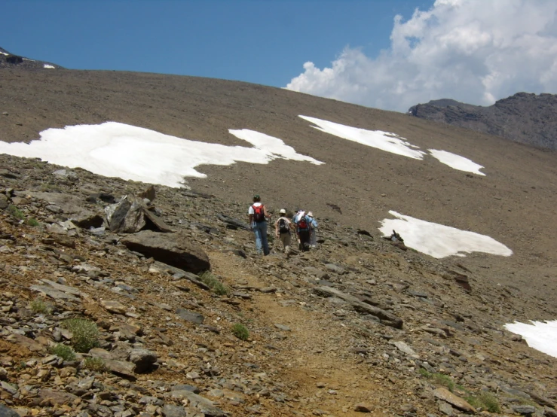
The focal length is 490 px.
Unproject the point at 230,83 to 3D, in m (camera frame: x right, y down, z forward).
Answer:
(-6.47, -16.73, 66.19)

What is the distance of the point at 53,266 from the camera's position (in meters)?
8.00

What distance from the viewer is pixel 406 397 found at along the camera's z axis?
8.03 metres

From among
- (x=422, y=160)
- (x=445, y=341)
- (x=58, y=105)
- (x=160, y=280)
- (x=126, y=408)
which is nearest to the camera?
(x=126, y=408)

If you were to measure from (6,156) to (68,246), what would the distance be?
12350 mm

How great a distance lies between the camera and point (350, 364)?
339 inches

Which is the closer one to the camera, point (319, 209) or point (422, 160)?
point (319, 209)

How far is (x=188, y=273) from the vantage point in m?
10.4

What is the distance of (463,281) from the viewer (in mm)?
20781

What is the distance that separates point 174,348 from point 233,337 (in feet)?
4.89

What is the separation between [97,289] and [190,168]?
22.7 metres

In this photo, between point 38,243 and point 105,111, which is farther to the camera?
point 105,111

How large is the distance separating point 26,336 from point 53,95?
37138 millimetres

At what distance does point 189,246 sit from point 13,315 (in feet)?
17.3

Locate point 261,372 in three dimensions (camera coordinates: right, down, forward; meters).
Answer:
(-0.25, 2.44, 7.32)

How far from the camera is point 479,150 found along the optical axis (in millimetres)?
61750

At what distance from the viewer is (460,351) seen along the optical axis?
11.9 m

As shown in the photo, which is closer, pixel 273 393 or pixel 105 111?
pixel 273 393

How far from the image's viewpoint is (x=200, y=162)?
3234cm

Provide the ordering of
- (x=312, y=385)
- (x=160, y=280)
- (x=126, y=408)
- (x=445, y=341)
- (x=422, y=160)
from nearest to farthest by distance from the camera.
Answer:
(x=126, y=408)
(x=312, y=385)
(x=160, y=280)
(x=445, y=341)
(x=422, y=160)

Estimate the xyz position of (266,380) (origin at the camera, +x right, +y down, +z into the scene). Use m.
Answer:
(-0.17, 2.48, 7.10)

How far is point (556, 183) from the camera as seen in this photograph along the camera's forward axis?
178 ft

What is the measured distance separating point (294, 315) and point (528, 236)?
1233 inches
